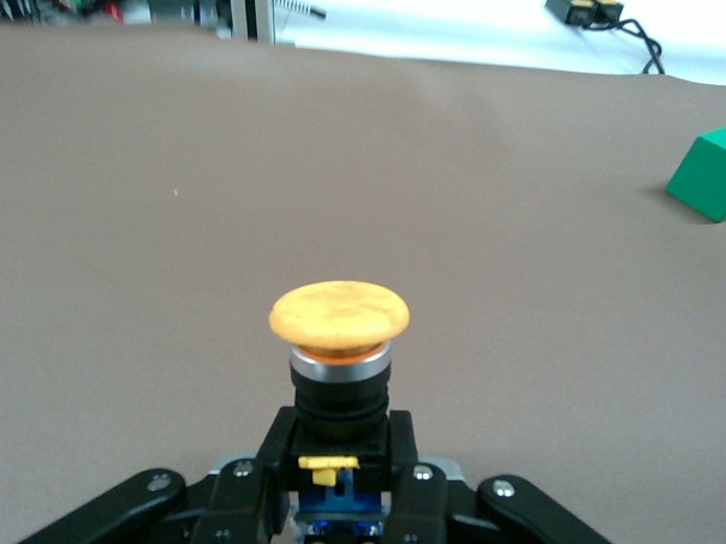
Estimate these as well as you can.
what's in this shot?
A black gripper at the bottom with a rounded yellow-orange top piece in front of it, over a plain brownish-grey surface with a green block at the right and some cables and clutter along the top.
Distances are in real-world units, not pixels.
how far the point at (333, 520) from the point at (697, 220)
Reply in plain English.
The Euclidean distance from the point at (333, 520) to the point at (697, 220) measures 35.9 cm.
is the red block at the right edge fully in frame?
The block at the right edge is green, not red, and it's partly cut off.
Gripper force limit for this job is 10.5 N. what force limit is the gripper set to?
10.5 N
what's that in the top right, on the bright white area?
black plugs or connectors with a black cable
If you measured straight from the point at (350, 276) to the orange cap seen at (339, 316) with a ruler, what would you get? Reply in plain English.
The vector from the point at (350, 276) to the orange cap seen at (339, 316) has a length of 15.4 cm.
